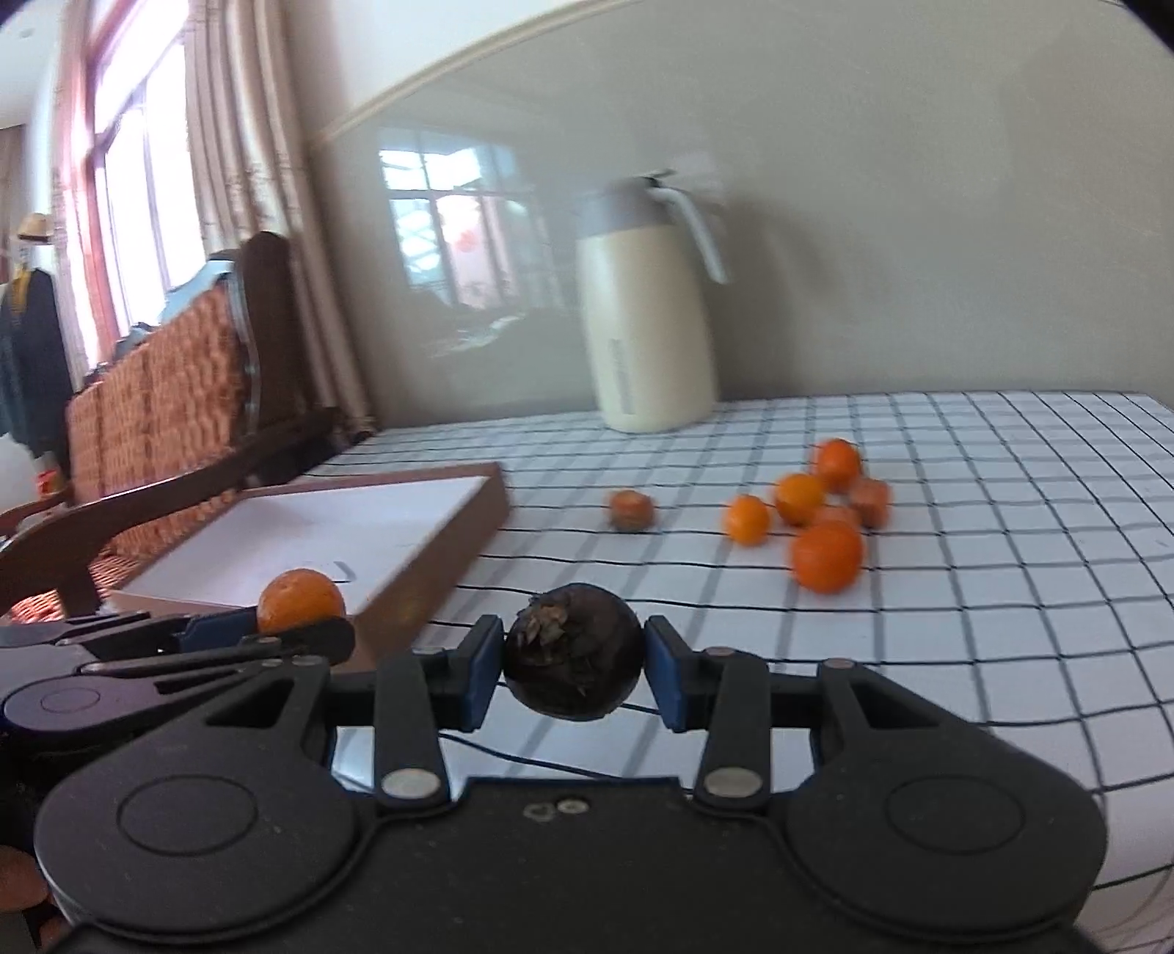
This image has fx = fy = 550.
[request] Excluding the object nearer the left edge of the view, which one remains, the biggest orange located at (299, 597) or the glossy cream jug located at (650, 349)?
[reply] The glossy cream jug.
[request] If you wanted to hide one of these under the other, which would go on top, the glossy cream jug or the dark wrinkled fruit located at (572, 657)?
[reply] The glossy cream jug.
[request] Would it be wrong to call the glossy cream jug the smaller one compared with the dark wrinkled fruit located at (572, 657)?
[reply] Yes.
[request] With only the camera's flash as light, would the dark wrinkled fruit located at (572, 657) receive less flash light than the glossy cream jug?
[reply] No.
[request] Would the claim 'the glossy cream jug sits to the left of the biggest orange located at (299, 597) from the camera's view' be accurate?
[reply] No.
